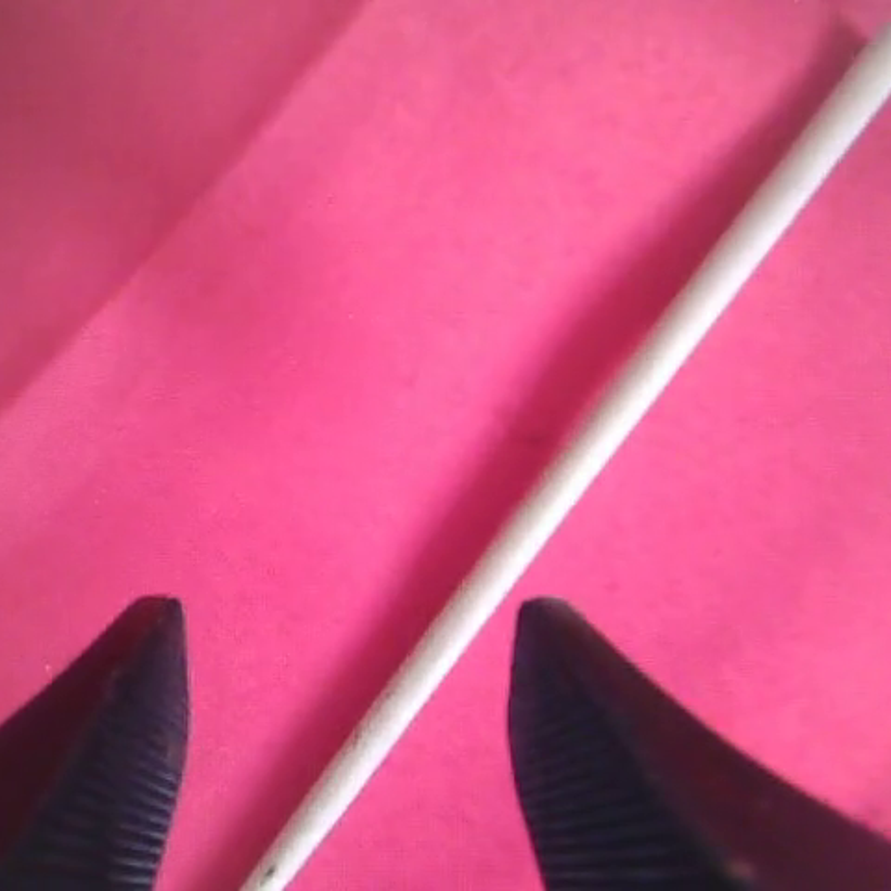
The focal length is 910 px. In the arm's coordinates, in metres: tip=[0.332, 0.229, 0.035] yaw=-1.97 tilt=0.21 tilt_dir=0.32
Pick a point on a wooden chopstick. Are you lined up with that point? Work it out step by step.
Wooden chopstick: at (591, 448)
Where the gripper would land: (384, 548)
Gap right in the image ≈ 0.035 m
Gap up in the image ≈ 0.020 m
Image right, in the arm's axes = (cos(yaw), sin(yaw)) = (cos(-1.97), sin(-1.97)) = (-0.389, -0.921)
Image up, in the arm's axes = (-sin(yaw), cos(yaw)) = (0.921, -0.389)
Move = gap right * image right + gap up * image up = 0.035 * (-0.389, -0.921) + 0.020 * (0.921, -0.389) = (0.005, -0.040) m
New position = tip + move = (0.332, 0.229) + (0.005, -0.040) = (0.337, 0.189) m
Distance to move = sqrt(0.005^2 + (-0.040)^2) = 0.040 m
Lined up (within 0.02 m)? 0.040 >= 0.02, so no
